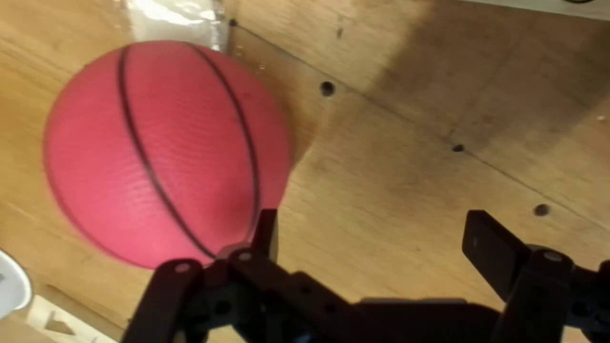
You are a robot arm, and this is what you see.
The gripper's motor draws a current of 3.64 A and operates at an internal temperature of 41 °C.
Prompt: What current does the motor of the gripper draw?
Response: The motor of the gripper draws a current of 3.64 A.

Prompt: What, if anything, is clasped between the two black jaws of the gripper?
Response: Nothing

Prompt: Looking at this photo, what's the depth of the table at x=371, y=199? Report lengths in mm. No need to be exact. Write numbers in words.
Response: two hundred forty-seven millimetres

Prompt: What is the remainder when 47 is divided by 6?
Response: Five

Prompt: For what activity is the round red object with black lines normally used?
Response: Playing basketball

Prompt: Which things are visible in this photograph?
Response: A red ball, a clear plastic item, a black gripper, a wooden surface with dark holes, and some partly visible pale objects are in view.

